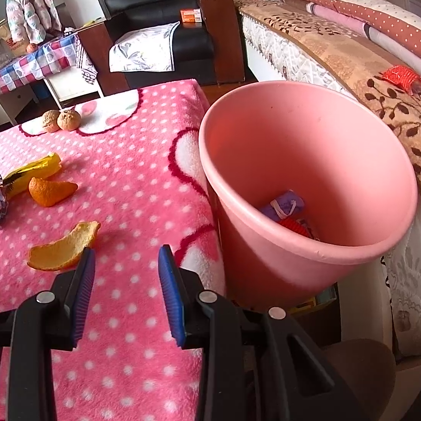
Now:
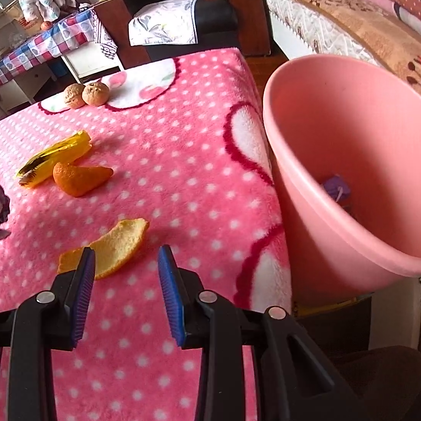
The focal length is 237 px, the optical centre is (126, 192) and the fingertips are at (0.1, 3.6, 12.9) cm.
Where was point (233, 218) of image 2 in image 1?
[168, 220]
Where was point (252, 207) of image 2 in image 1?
[184, 212]
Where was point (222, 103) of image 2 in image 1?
[172, 129]
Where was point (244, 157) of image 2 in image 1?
[182, 173]
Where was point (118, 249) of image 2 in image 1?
[77, 246]
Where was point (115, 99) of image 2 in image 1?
[85, 125]
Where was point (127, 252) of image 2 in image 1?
[83, 248]
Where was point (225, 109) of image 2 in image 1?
[173, 134]
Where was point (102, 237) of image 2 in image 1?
[65, 237]
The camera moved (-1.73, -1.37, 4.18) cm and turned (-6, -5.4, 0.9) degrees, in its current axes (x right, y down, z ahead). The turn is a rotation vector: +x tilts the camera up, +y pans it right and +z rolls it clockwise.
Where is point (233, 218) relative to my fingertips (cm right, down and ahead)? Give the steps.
Same point in image 1: (168, 220)
Lens distortion: too large to triangulate
Depth by eye ≈ 13.8 cm
Right of the camera ≈ 6.8 cm
Down from the camera ≈ 1.6 cm
From the fingertips = (right, down, depth) − fingertips = (6.8, 1.6, 13.8) − (0.1, 3.6, 12.9) = (6.7, -2.0, 0.9) cm
Between the fingers? no
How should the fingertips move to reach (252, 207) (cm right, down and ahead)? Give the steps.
Same point in image 1: (184, 212)
Lens distortion: too large to triangulate
Depth by eye ≈ 13.3 cm
Right of the camera ≈ 7.9 cm
Down from the camera ≈ 1.0 cm
From the fingertips = (right, down, depth) − fingertips = (7.9, 1.0, 13.3) − (0.1, 3.6, 12.9) = (7.8, -2.6, 0.4) cm
Between the fingers? no
